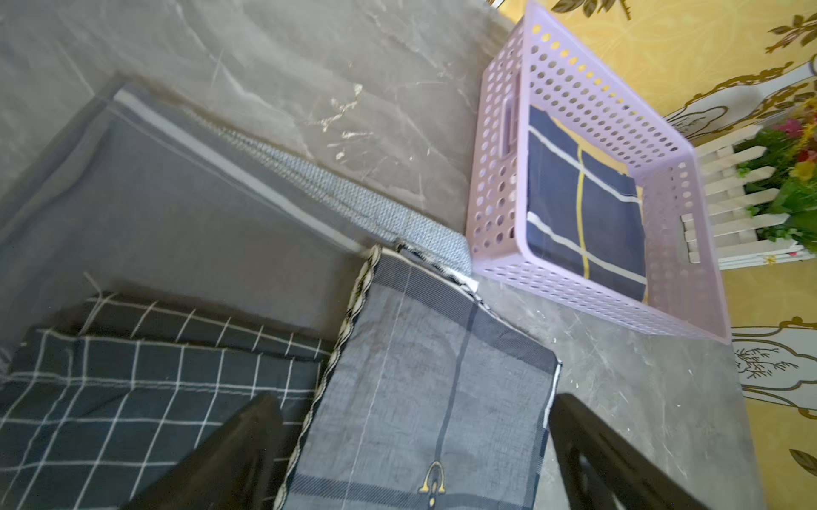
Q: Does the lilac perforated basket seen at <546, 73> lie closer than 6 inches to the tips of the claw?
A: no
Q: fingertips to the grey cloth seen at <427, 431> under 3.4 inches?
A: no
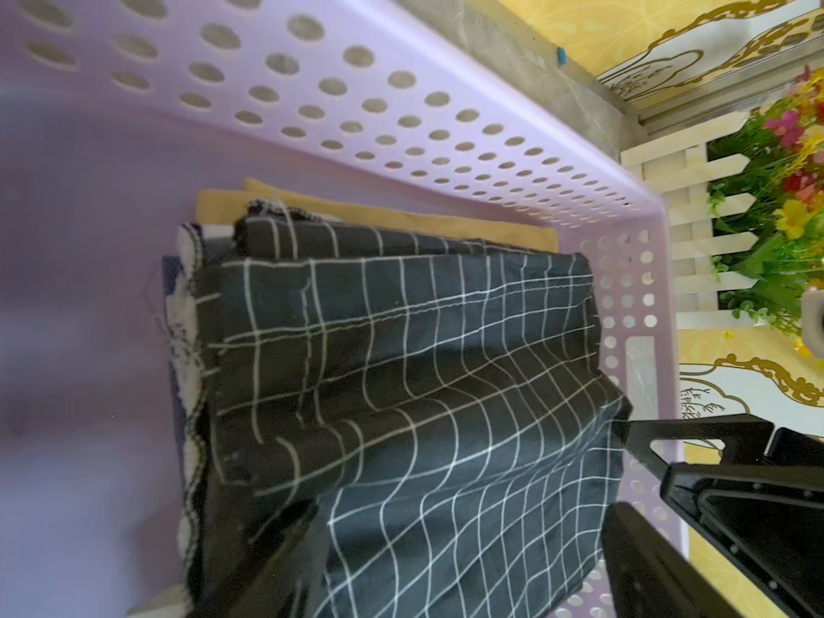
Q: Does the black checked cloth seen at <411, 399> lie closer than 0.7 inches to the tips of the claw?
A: no
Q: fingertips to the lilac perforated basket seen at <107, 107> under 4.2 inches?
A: no
